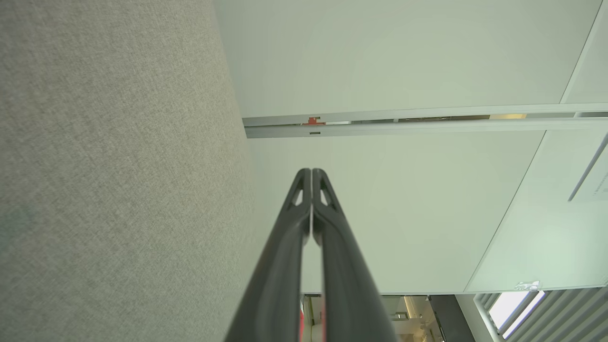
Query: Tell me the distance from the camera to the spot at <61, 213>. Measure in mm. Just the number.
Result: 124
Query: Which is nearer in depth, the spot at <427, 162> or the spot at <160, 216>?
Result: spot at <160, 216>
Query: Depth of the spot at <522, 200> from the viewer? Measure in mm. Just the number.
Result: 860
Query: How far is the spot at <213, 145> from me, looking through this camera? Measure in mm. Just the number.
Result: 294
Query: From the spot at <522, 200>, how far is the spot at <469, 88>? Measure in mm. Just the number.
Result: 556
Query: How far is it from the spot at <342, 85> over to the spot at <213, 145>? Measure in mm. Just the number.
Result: 482
